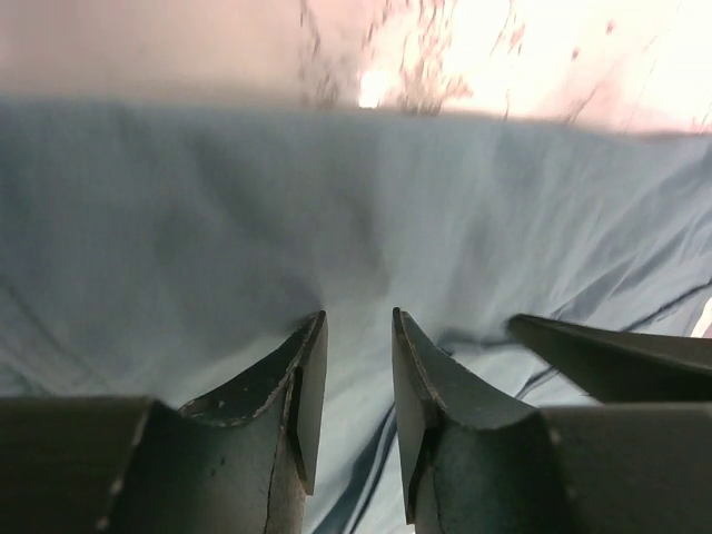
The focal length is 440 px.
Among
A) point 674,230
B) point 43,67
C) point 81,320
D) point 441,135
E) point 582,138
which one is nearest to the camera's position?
point 43,67

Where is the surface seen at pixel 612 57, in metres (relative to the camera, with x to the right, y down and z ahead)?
(0.112, -0.095, 0.193)

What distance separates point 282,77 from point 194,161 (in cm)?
3.2

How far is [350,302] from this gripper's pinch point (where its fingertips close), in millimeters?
19

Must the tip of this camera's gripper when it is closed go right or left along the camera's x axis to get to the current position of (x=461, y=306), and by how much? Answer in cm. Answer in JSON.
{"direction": "right", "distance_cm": 5.0}

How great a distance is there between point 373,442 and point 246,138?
17.0 centimetres

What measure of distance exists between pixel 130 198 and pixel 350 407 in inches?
5.30

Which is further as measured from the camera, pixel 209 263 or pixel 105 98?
pixel 209 263

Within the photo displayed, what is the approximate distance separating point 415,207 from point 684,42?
185 mm

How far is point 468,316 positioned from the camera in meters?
0.221

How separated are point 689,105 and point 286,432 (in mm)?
310

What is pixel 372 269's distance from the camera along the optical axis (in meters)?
0.165

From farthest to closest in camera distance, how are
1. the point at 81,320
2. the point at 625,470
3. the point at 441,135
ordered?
the point at 441,135 → the point at 81,320 → the point at 625,470

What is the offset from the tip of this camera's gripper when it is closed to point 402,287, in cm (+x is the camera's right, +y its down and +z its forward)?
(1.8, -1.1, 3.2)

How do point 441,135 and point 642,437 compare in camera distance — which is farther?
point 441,135

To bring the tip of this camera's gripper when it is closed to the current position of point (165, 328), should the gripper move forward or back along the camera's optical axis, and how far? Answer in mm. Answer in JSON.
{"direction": "back", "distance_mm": 22}

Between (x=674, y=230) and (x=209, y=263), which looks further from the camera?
(x=674, y=230)

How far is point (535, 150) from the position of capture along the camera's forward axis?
0.618 feet

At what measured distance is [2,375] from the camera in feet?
0.357

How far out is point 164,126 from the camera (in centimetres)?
10.2

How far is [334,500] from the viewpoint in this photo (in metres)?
0.230

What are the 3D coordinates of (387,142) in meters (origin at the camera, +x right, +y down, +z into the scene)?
(0.008, -0.041, 0.141)

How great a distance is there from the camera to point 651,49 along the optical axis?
20.8 centimetres

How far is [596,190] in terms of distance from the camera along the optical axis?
23.7 cm

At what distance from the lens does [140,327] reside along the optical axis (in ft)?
0.405

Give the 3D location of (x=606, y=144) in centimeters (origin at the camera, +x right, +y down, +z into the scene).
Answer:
(12.5, -6.4, 22.0)

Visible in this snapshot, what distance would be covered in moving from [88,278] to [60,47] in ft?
0.172
